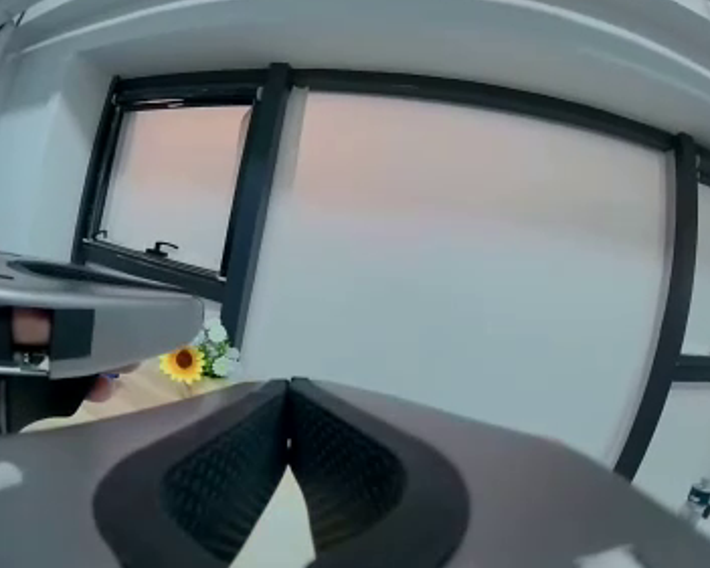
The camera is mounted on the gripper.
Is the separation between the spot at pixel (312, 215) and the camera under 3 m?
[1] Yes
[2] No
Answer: 1
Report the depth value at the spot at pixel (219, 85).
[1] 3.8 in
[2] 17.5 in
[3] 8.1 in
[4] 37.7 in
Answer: 4
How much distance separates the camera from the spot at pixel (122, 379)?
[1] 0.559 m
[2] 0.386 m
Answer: 1
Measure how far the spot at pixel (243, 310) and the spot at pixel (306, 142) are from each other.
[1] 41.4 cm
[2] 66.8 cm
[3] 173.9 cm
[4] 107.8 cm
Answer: 2
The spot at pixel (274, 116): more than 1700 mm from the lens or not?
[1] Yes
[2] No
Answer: 2
